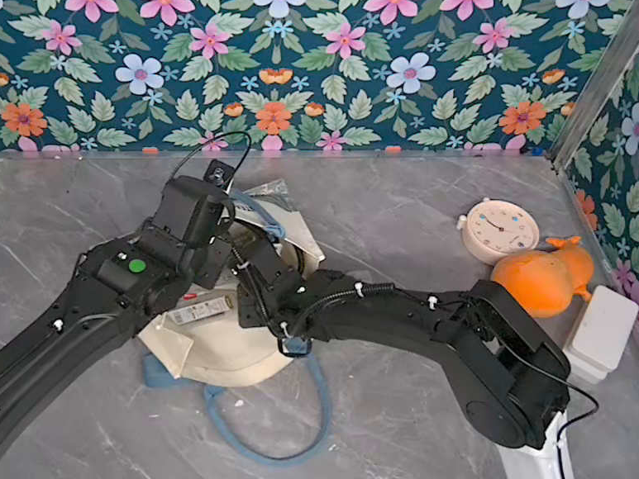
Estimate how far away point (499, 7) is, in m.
1.015
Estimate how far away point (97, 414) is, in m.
0.910
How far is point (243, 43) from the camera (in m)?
1.077
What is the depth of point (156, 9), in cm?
102.0
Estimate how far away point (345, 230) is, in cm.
111.7
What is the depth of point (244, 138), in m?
1.243
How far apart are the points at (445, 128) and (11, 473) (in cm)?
98.8
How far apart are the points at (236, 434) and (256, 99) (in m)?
0.618
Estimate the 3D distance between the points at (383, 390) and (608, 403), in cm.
34.5
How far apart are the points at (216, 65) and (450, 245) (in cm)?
53.7
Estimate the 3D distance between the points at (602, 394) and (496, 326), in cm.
46.8
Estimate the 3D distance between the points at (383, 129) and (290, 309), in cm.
60.9
